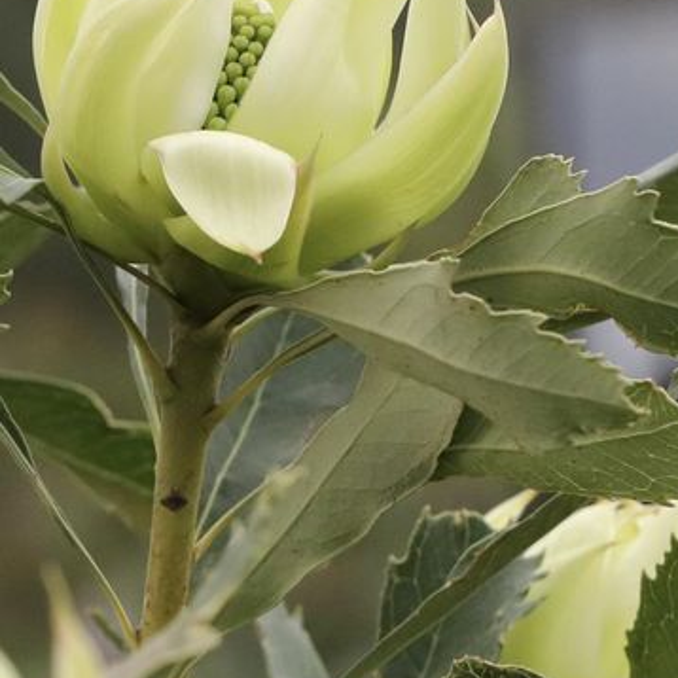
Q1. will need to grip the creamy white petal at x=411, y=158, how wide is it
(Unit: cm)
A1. about 2 cm

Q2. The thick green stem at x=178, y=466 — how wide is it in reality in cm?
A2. about 1 cm

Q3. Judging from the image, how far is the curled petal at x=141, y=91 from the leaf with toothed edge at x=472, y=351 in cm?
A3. about 8 cm

